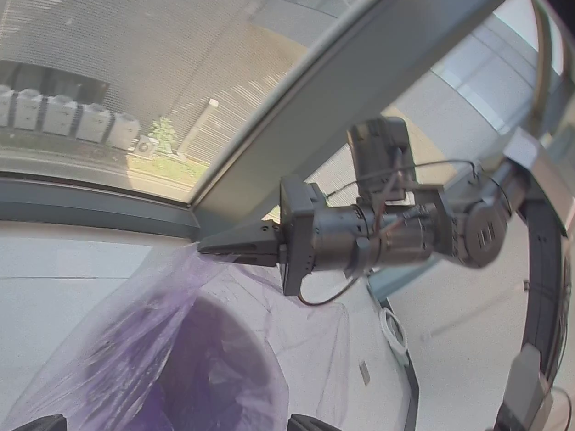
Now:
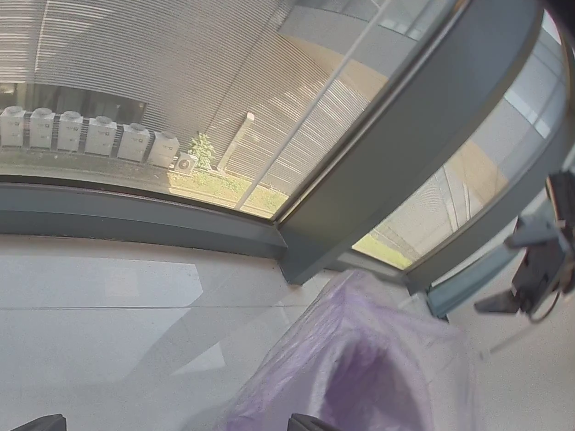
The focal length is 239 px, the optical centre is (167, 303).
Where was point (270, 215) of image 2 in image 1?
[186, 200]
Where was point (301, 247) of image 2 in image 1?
[208, 232]
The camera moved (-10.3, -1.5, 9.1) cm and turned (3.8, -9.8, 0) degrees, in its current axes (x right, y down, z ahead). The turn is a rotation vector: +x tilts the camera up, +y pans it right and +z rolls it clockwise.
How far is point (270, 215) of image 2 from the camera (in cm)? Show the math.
In image 1: (186, 200)
Lens distortion: too large to triangulate
Depth by eye ≈ 56.2 cm
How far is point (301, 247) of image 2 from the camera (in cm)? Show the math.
In image 1: (208, 232)
Lens distortion: too large to triangulate
Depth by eye ≈ 50.5 cm
